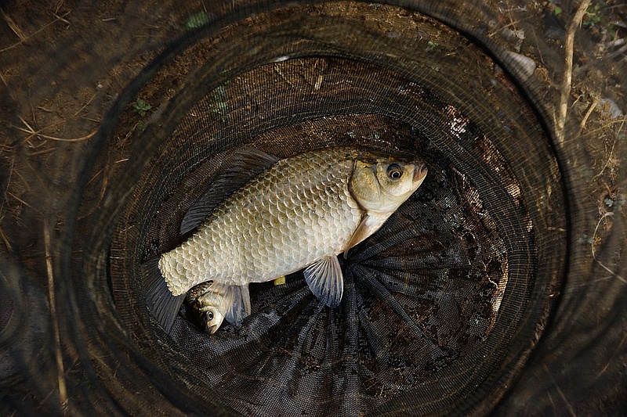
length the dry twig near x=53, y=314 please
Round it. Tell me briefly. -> Roughly 17 cm.
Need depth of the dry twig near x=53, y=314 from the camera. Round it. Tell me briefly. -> Depth: 41 cm.
